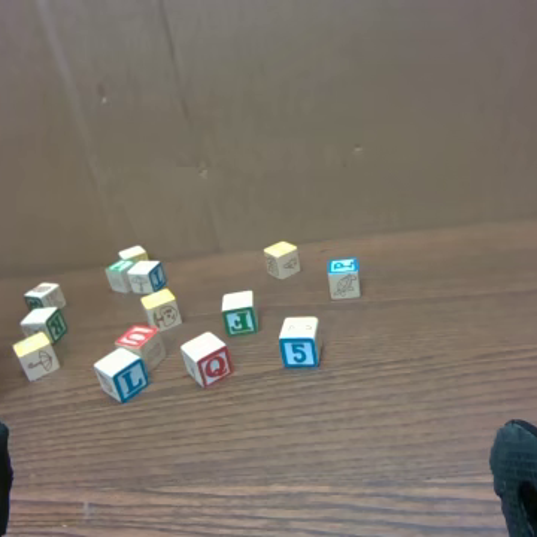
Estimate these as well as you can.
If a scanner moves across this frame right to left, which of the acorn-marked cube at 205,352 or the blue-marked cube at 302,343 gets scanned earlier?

the blue-marked cube

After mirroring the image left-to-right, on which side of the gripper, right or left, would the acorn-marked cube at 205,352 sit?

right

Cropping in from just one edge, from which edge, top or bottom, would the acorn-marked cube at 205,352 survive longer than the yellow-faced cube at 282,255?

top

